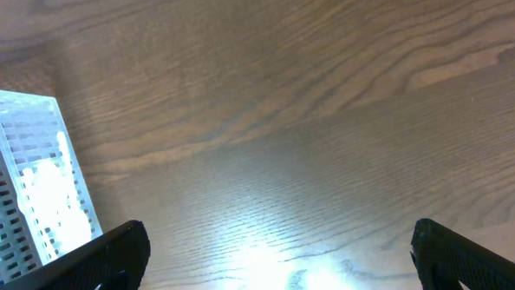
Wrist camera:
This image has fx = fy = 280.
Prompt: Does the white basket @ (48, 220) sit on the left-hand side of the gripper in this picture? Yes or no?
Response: Yes

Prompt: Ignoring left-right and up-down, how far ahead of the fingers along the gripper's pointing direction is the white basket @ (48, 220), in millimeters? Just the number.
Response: 174

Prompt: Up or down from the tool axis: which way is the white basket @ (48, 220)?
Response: down

